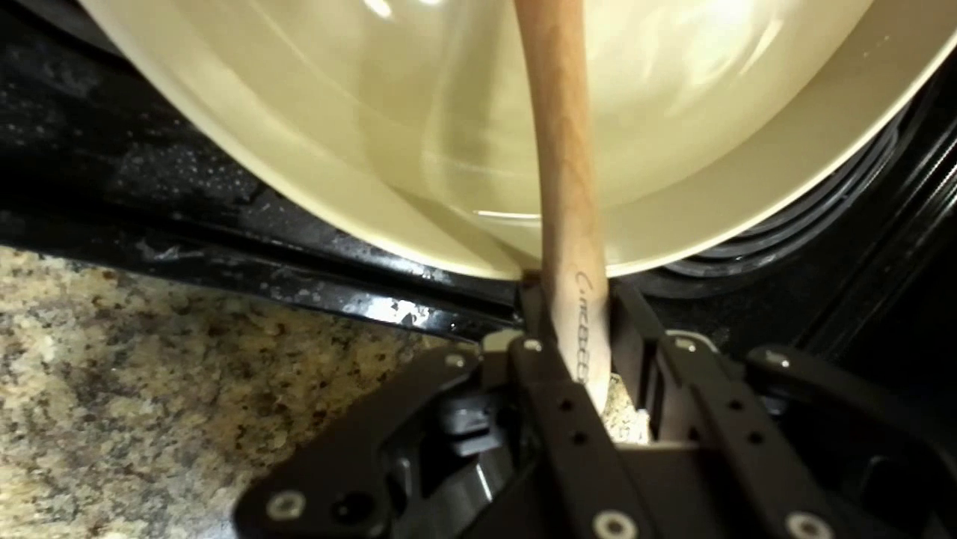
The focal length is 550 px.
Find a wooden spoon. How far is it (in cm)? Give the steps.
Position in the image: (566, 154)
Opposite edges: (541, 207), (595, 202)
Size in pixels = √((595 − 541)² + (207 − 202)²) = 54 px
True size ≈ 1.5 cm
Depth = focal length × true size / size in pixels = 550 × 1.5 / 54 = 15.3 cm
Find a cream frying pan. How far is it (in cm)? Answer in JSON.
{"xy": [357, 94], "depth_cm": 16.3}
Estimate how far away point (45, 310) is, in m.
0.24
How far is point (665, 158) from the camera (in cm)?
21.3
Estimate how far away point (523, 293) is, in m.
0.16
